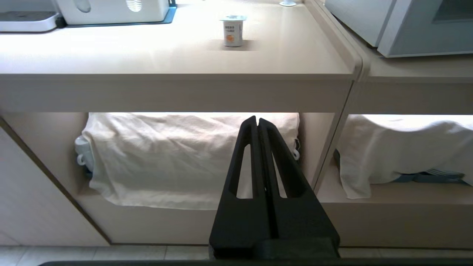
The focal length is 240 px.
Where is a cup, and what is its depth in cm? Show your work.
Pixel: (232, 31)
Endpoints: (233, 15), (233, 46)
Size in the image = 46 − 15 = 31 px
Physical size ≈ 6.7 cm
Depth = focal length × physical size / size in the image = 240 × 6.7 / 31 = 51.9 cm
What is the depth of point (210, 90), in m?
0.51
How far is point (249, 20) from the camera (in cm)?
71.0
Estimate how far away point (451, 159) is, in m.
0.79
